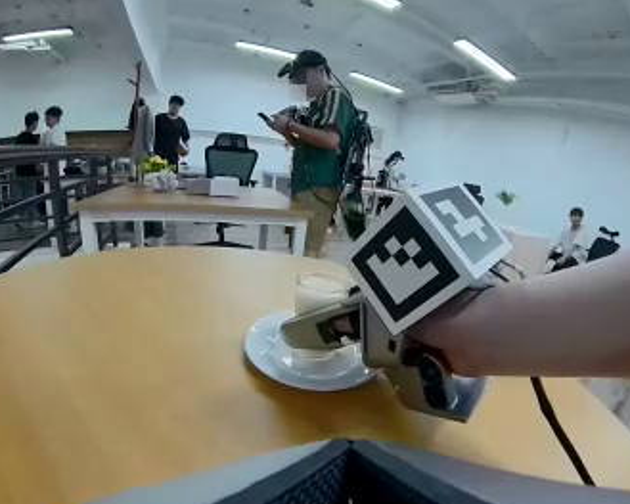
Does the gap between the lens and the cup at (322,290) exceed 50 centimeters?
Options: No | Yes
No
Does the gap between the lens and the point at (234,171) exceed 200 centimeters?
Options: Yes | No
Yes
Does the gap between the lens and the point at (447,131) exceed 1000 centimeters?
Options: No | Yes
No
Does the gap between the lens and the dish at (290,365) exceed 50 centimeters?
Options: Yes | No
No
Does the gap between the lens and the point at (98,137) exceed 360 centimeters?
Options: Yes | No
Yes
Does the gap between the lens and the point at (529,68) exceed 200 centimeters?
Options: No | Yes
Yes
